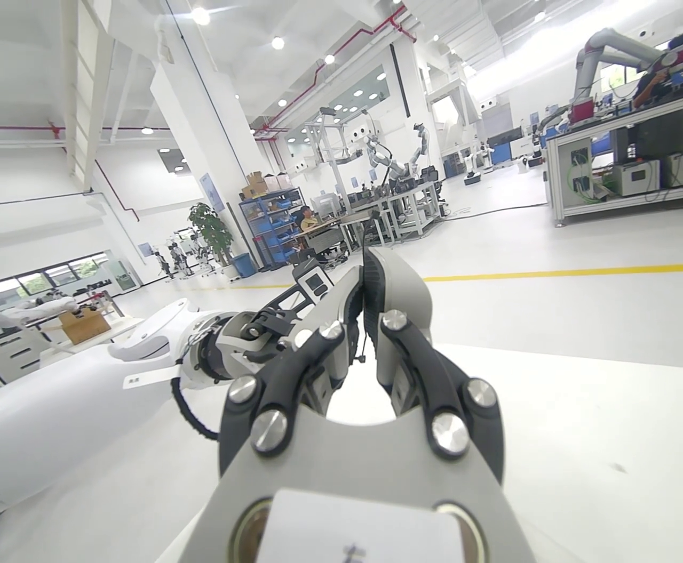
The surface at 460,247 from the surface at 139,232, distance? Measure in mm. 7976 mm
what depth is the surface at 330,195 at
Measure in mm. 4522 mm
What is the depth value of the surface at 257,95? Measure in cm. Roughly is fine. 605 cm
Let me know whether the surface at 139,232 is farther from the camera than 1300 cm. nope
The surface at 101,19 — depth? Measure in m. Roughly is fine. 3.74 m
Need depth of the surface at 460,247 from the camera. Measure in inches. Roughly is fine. 123 in
